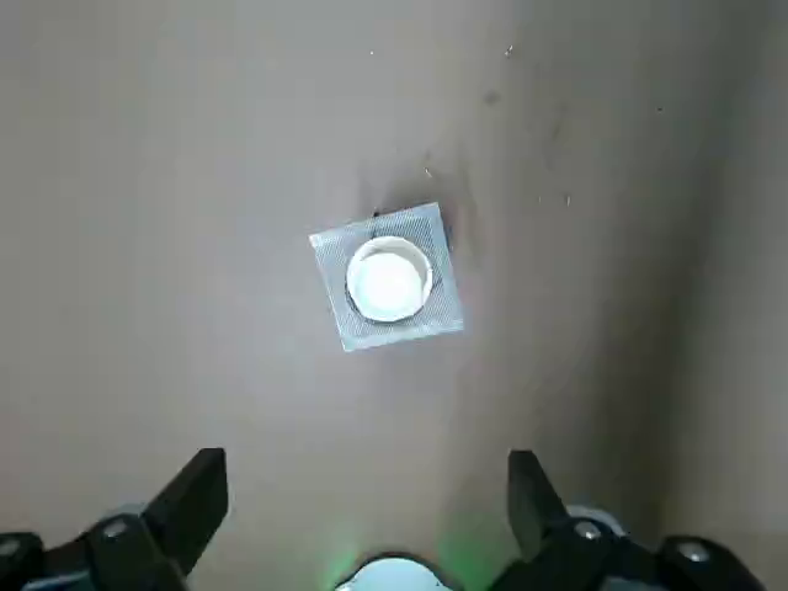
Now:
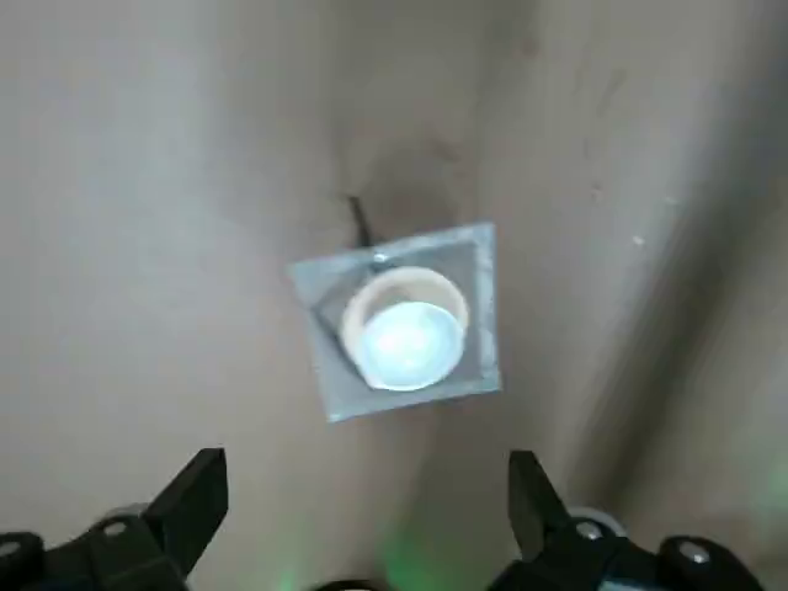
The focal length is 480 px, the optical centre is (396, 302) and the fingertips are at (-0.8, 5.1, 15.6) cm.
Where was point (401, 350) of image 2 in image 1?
[381, 291]
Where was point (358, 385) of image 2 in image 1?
[359, 321]
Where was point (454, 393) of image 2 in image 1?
[429, 330]
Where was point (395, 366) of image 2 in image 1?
[378, 303]
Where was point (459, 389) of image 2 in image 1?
[433, 328]
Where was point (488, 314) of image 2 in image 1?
[447, 272]
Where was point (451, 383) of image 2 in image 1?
[423, 320]
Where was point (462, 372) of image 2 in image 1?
[430, 312]
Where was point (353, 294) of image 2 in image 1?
[350, 255]
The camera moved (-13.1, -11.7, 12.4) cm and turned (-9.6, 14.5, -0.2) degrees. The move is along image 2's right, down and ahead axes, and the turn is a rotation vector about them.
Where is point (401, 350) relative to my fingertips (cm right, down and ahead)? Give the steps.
In image 1: (381, 291)
Lens distortion: small
With the camera's turn undone = (381, 291) rotated by (9.6, -14.5, 0.2) degrees = (254, 207)
Shift in x = 254 - 401 = -147 px
Pixels from centre = 254 - 396 = -142 px
Depth = (focal length * move right - pixels from centre * move ahead) / shift = (480 * (-13.1) - (-142) * 12.4) / (-147) = (-6288 - (-1760.8)) / (-147) = -4527.2 / (-147) = 30.8 cm
Right of the camera = (x - centre x) * depth / focal length = (401 - 396) * 30.8 / 480 = 0.3 cm
Down from the camera = (y - centre y) * depth / focal length = (350 - 302) * 30.8 / 480 = 3.1 cm
From the fingertips = (right, down, depth) - fingertips = (0.3, 3.1, 30.8) - (-0.8, 5.1, 15.6) = (1.1, -2.0, 15.2) cm
Is that point where the fingertips would close? no
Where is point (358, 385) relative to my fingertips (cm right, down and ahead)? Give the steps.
In image 1: (359, 321)
Lens distortion: small
With the camera's turn undone = (359, 321) rotated by (9.6, -14.5, 0.2) degrees = (231, 238)
Shift in y = 238 - 385 = -147 px
Pixels from centre = 238 - 302 = -64 px
Depth = (focal length * move down - pixels from centre * move ahead) / shift = (480 * (-11.7) - (-64) * 12.4) / (-147) = (-5616 - (-793.6)) / (-147) = -4822.4 / (-147) = 32.8 cm
Right of the camera = (x - centre x) * depth / focal length = (358 - 396) * 32.8 / 480 = -2.6 cm
Down from the camera = (y - centre y) * depth / focal length = (385 - 302) * 32.8 / 480 = 5.7 cm
From the fingertips = (right, down, depth) - fingertips = (-2.6, 5.7, 32.8) - (-0.8, 5.1, 15.6) = (-1.8, 0.6, 17.2) cm
Is that point where the fingertips would close? no
